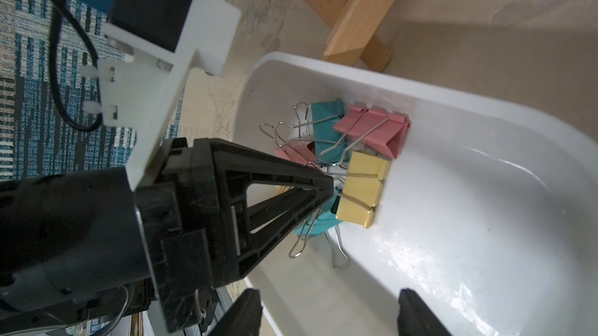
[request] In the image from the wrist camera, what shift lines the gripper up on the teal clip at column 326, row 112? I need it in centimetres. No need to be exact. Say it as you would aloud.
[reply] Zero centimetres to the left, then three centimetres up
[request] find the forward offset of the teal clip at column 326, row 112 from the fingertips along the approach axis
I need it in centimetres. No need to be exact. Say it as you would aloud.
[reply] Fourteen centimetres
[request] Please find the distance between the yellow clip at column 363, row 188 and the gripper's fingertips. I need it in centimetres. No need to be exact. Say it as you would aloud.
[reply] Ten centimetres
